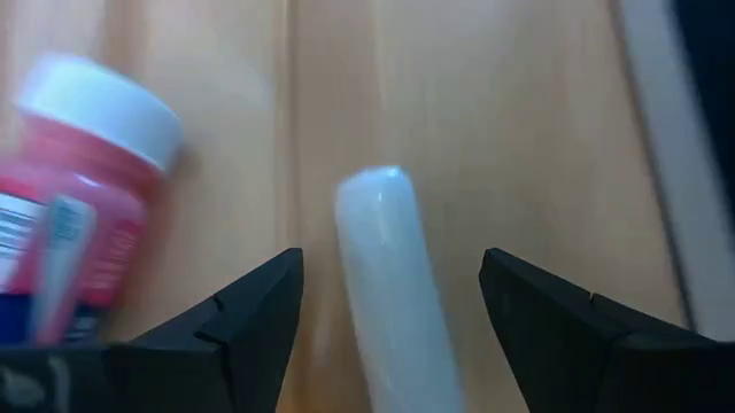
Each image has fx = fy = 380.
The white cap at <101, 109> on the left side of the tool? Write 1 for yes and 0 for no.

1

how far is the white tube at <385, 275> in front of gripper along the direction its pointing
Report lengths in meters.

0.006

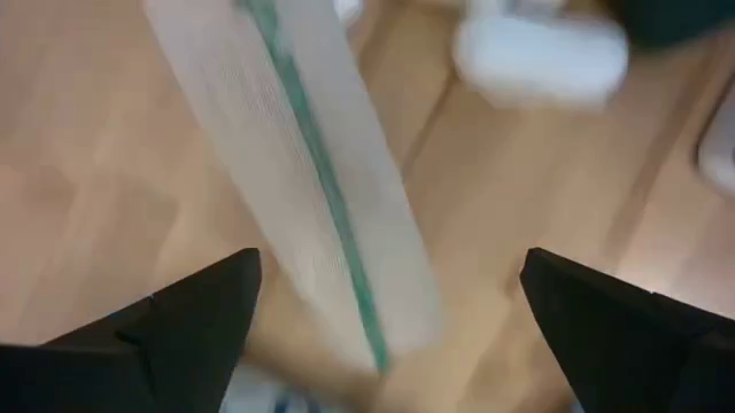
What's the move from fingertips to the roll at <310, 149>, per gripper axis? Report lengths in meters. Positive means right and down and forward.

[-0.037, -0.019, 0.080]

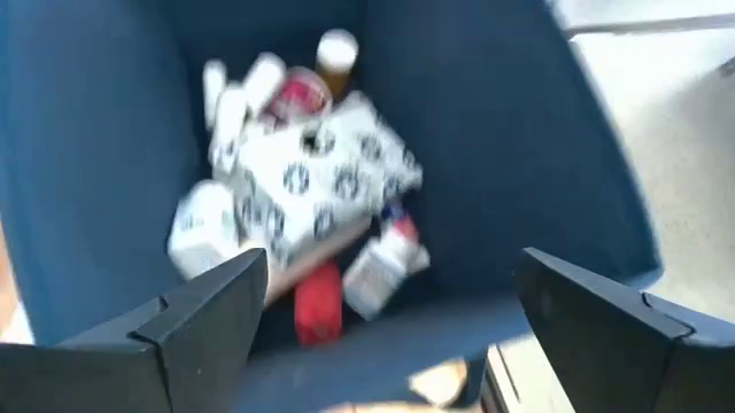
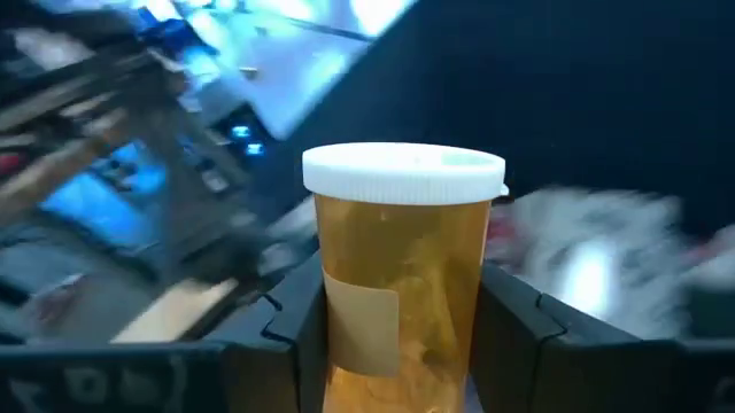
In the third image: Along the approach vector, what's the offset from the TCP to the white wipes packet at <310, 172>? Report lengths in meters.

0.242

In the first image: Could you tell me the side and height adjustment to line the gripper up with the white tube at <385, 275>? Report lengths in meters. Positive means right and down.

[-0.005, 0.005]

